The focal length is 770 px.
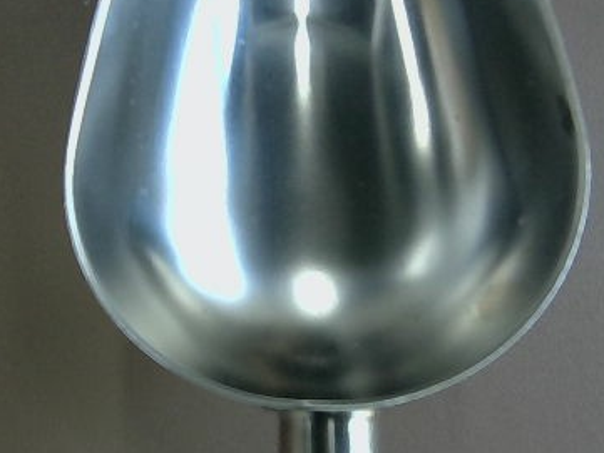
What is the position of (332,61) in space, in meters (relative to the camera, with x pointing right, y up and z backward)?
(0.006, 0.032, -0.151)

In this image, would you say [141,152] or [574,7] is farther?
[574,7]

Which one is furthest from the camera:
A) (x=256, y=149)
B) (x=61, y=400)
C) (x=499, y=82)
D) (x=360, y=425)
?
(x=61, y=400)

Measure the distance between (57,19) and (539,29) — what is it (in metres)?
0.130

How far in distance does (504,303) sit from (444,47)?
5.3cm

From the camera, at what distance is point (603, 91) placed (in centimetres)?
23.0

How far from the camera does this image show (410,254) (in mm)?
141

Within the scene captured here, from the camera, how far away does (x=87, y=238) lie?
13.6cm

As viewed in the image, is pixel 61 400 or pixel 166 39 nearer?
pixel 166 39

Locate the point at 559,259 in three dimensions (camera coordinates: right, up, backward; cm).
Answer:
(5.1, -0.7, -15.5)

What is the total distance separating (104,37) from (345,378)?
0.080 m

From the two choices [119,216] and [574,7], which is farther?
[574,7]

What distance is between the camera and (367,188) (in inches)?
5.62

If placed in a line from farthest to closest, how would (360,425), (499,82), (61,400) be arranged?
1. (61,400)
2. (499,82)
3. (360,425)

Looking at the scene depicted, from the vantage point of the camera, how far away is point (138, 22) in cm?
15.1

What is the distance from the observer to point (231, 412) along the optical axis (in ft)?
0.715

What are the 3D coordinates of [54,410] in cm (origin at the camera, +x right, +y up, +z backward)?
(-7.1, -5.2, -21.5)

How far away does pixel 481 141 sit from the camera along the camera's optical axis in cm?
15.4

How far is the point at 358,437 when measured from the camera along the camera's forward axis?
0.120 meters

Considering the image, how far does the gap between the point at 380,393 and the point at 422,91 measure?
0.195 ft

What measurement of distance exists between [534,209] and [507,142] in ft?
0.048

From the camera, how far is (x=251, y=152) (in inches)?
5.63

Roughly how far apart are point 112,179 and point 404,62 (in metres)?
0.060
